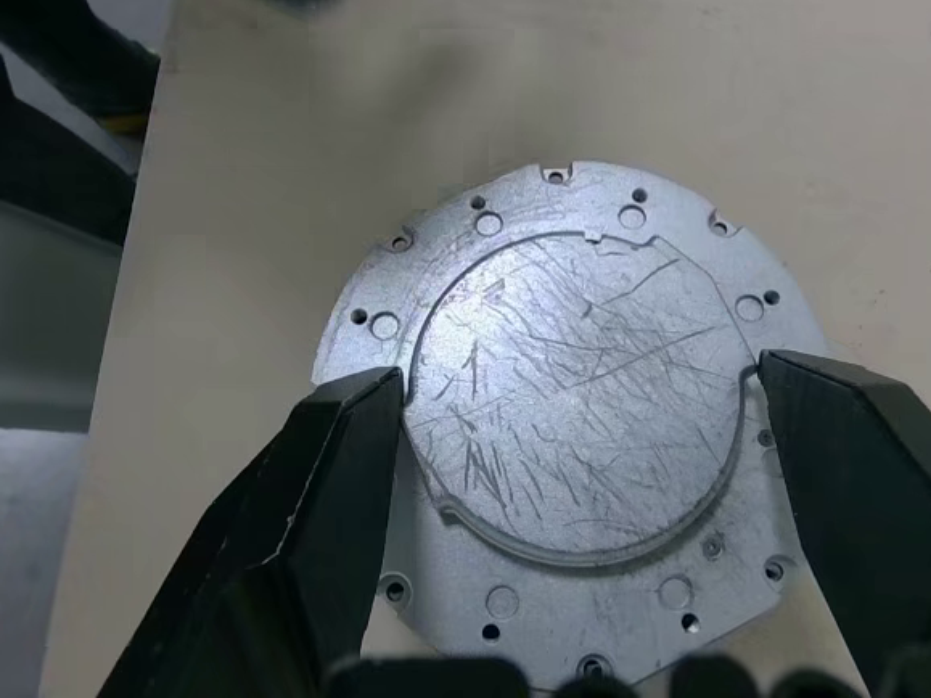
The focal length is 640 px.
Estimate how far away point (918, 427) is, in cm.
7.0
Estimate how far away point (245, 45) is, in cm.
16.6
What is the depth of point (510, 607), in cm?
9.0
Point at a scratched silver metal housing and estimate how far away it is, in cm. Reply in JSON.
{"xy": [576, 319], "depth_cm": 10.4}
